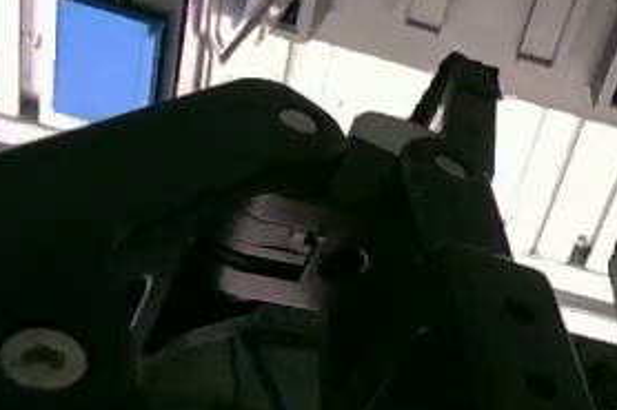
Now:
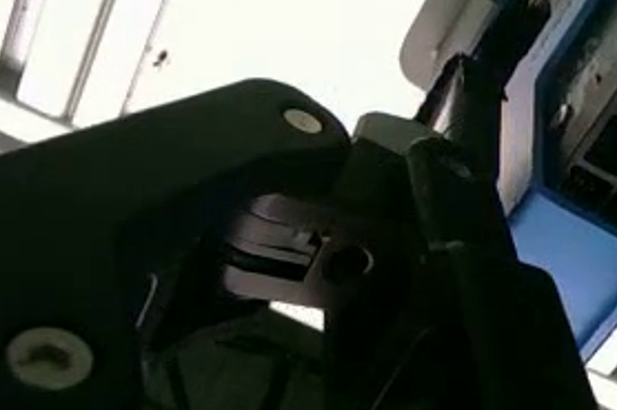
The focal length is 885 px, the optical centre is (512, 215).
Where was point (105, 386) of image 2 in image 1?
on the gripper
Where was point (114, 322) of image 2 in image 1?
on the gripper
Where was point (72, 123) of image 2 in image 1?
out of view
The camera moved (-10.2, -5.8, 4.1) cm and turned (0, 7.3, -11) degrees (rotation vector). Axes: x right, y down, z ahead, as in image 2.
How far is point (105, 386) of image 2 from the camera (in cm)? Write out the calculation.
Same point in image 1: it moves with the camera, so can't triangulate
Depth by eye ~ 6.3 cm
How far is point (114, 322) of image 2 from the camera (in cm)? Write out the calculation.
Same point in image 1: it moves with the camera, so can't triangulate
Depth by eye ~ 6.7 cm
